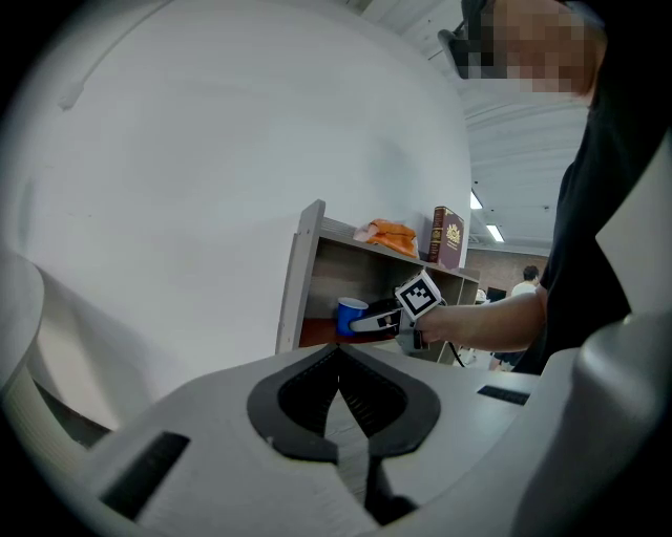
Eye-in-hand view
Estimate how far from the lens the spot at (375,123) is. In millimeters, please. 422 millimeters
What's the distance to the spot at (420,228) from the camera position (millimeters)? 565 millimeters
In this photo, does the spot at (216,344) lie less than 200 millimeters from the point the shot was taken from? no
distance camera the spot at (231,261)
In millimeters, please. 310 millimeters
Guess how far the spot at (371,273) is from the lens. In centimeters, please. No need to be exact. 48 centimeters
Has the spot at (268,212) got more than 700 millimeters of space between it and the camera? no
